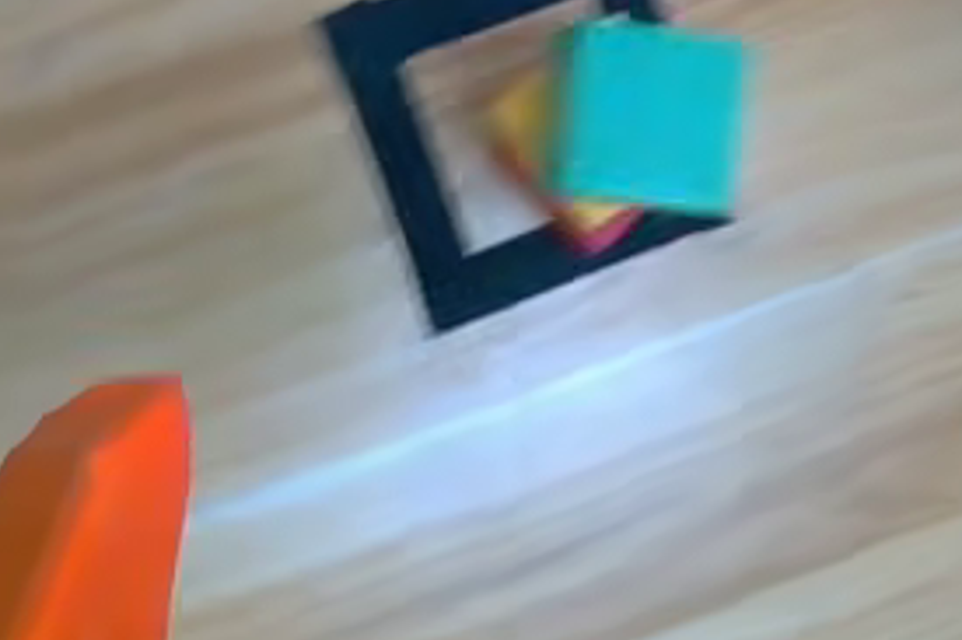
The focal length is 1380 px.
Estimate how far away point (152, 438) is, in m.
0.13
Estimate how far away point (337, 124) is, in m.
0.42
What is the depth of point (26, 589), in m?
0.10
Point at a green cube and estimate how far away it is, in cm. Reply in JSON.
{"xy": [645, 134], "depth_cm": 31.3}
